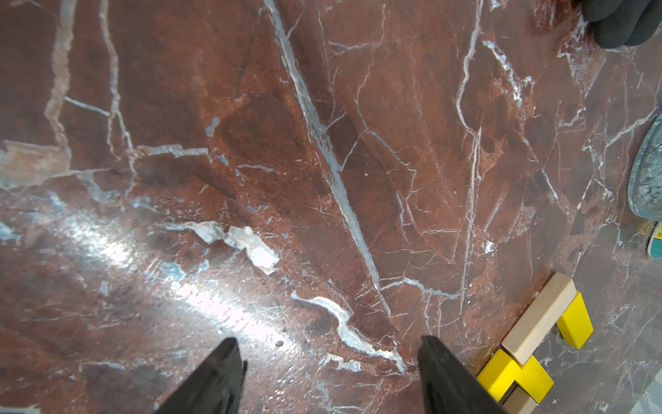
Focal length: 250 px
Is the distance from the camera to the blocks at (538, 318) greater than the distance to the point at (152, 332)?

Yes.

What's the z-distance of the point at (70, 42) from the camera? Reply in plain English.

It's about 3.4 inches away.

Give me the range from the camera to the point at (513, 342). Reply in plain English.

9.7 inches or so.

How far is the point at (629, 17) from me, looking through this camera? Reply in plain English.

The point at (629, 17) sits about 6.6 inches away.

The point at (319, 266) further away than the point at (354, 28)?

Yes.

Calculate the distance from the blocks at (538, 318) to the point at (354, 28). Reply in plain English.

Close to 11.4 inches.

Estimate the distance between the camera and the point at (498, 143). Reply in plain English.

Close to 7.1 inches.

